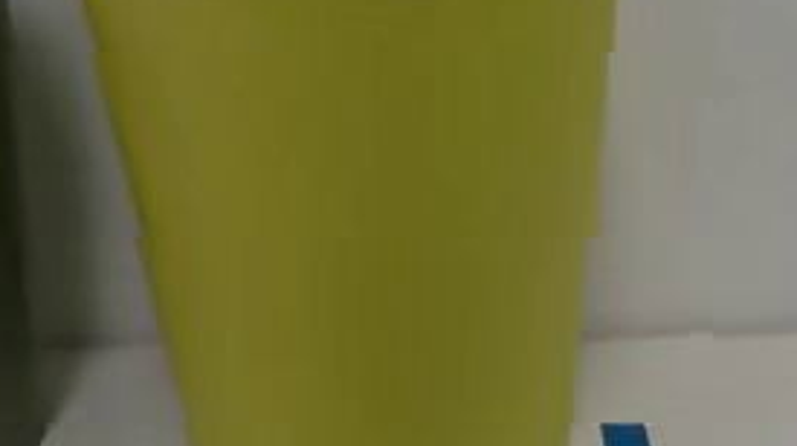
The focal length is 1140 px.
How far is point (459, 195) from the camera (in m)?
0.36
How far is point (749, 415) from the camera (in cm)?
48.7
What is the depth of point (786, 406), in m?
0.49
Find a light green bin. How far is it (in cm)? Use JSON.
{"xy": [366, 183], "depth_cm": 35.5}
